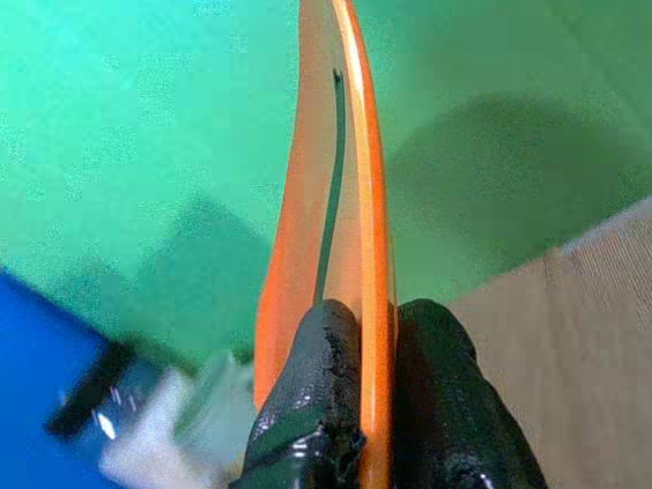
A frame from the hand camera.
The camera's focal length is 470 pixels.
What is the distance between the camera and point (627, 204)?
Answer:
26.7 cm
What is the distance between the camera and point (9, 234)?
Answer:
43.6 cm
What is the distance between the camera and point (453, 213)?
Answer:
29.9 cm
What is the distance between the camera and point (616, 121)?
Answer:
24.0 cm
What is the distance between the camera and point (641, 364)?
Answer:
20.0 cm
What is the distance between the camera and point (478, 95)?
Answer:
24.8 cm
